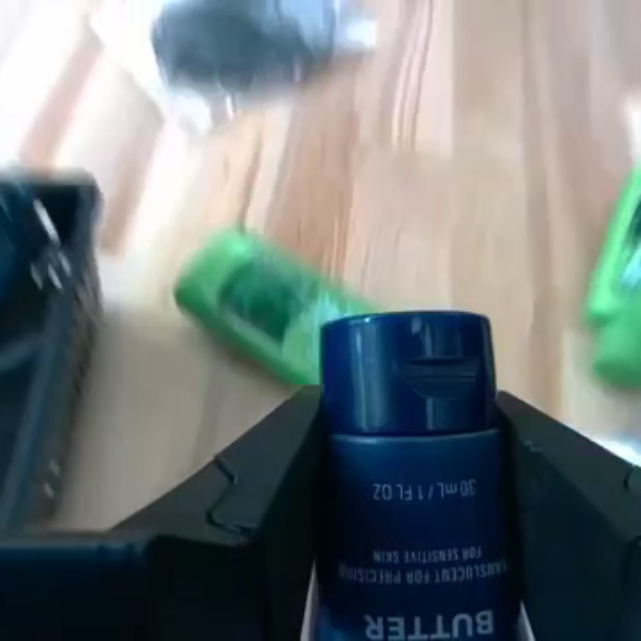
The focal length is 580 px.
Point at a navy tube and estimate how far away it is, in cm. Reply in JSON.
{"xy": [405, 481], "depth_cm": 8.0}
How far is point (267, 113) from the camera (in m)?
0.28
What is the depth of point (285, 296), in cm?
20.4
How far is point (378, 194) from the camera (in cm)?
26.3
